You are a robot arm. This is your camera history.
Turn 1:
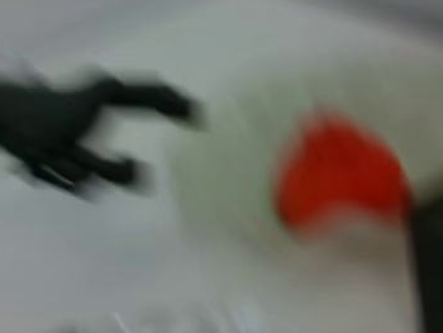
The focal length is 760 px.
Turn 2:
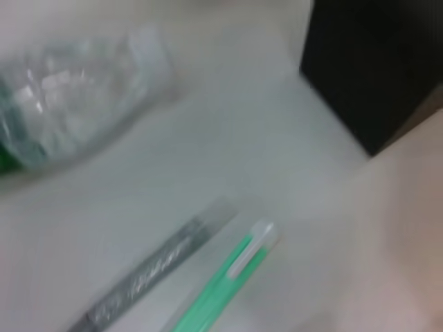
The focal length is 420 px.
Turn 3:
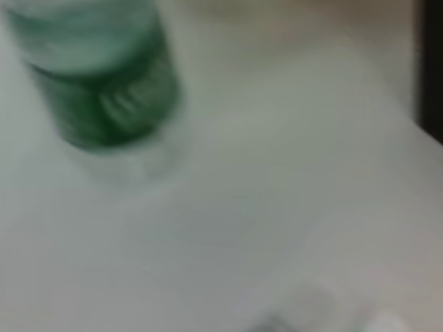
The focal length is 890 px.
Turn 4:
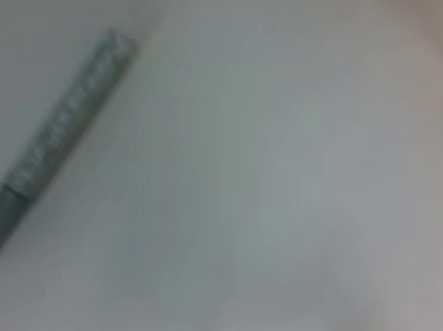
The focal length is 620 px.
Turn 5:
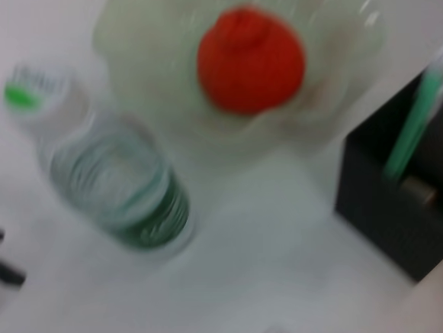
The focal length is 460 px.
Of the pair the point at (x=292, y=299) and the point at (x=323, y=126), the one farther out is the point at (x=323, y=126).
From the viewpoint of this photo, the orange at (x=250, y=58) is 33 centimeters away.
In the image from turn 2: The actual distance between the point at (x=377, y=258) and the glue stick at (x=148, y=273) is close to 13 centimeters.
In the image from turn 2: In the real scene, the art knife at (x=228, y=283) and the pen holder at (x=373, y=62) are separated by 14 centimeters, point to point.
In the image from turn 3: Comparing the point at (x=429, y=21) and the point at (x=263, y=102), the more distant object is the point at (x=263, y=102).
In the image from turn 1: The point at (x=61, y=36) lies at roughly 88 centimeters from the camera.
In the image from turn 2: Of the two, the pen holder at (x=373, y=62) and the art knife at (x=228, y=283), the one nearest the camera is the pen holder.
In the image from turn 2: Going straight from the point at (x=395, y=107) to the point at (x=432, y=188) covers 7 centimeters.
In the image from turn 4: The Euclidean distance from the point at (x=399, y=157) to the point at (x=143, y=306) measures 11 centimeters.
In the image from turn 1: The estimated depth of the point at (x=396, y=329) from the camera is 42 centimeters.
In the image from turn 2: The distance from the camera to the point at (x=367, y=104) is 22 centimeters.
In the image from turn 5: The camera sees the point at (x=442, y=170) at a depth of 31 centimeters.
